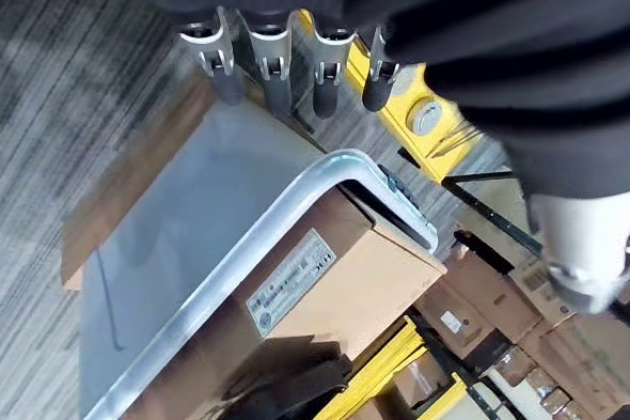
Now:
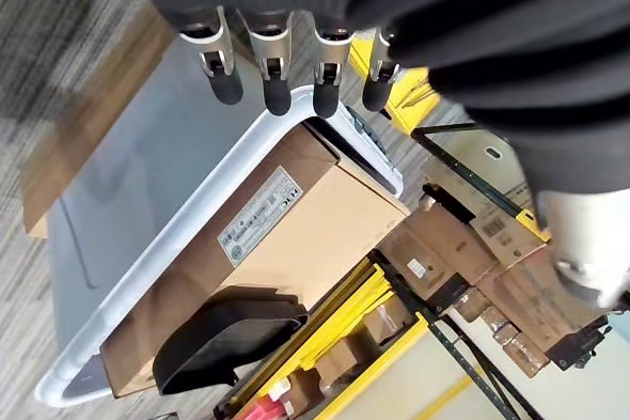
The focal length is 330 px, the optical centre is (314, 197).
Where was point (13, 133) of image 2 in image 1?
[60, 187]
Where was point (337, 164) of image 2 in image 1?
[373, 228]
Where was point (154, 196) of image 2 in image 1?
[187, 255]
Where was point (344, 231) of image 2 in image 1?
[378, 294]
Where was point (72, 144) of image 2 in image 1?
[112, 199]
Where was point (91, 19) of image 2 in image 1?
[140, 84]
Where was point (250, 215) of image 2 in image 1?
[280, 279]
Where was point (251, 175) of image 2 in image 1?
[283, 238]
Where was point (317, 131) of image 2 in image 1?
[352, 194]
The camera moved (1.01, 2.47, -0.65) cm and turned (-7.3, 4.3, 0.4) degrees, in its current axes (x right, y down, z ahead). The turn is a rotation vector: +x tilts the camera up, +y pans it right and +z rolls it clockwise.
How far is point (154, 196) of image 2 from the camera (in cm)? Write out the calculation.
Same point in image 1: (187, 255)
Lens distortion: small
Without the rotation = (187, 255) rotated by (7.3, -4.3, -0.4) degrees = (160, 215)
Shift in y = 215 - 196 = 19 px
Pixels from centre = 215 - 197 = 18 px
Depth = (focal length * move down - pixels from centre * move ahead) / shift = (330 * 2.47 - 18 * (-0.65)) / 19 = (815.1 - (-11.7)) / 19 = 826.8 / 19 = 43.5 cm
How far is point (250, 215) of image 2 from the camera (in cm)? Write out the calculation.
Same point in image 1: (280, 279)
Lens distortion: small
Without the rotation = (280, 279) rotated by (7.3, -4.3, -0.4) degrees = (256, 236)
Shift in y = 236 - 215 = 21 px
Pixels from centre = 236 - 197 = 39 px
Depth = (focal length * move down - pixels from centre * move ahead) / shift = (330 * 2.47 - 39 * (-0.65)) / 21 = (815.1 - (-25.35)) / 21 = 840.45 / 21 = 40.0 cm
